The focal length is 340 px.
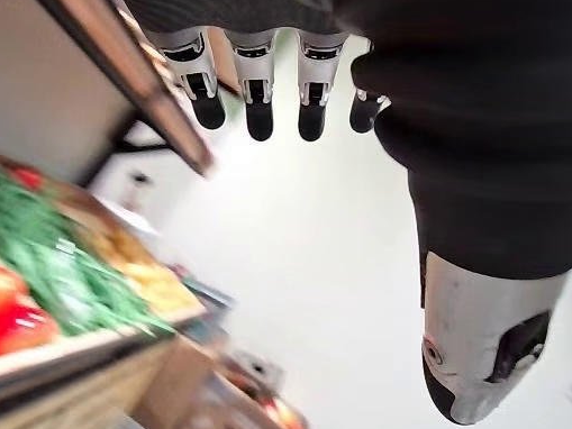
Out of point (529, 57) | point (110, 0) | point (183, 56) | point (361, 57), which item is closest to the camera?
point (529, 57)

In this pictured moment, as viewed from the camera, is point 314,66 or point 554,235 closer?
point 554,235

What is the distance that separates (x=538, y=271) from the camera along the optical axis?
6.1cm

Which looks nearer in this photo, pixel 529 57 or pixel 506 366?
pixel 529 57

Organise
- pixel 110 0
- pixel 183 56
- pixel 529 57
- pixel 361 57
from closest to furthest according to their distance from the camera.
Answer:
pixel 529 57, pixel 361 57, pixel 183 56, pixel 110 0

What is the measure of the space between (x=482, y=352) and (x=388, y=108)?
64 millimetres

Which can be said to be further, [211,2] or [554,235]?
[211,2]

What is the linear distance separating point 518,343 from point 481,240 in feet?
0.11

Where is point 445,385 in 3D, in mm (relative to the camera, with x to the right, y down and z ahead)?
(46, 49, 95)

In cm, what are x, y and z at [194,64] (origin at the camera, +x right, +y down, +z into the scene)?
(-4.0, -6.6, 15.2)

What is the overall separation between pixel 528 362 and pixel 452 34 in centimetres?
8.4

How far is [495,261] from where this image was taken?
62mm

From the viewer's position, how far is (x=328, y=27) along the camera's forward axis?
9.6cm

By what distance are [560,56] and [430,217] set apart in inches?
1.39

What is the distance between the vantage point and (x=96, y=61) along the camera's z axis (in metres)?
0.44

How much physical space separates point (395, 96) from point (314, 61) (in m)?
0.11

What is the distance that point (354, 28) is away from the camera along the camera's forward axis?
69 mm

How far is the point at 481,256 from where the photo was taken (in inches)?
2.50

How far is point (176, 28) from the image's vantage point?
9.9cm

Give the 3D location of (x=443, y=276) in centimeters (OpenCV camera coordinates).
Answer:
(3.5, 1.4, 7.4)

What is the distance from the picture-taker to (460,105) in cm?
5.0

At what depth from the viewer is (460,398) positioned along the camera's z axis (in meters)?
0.10
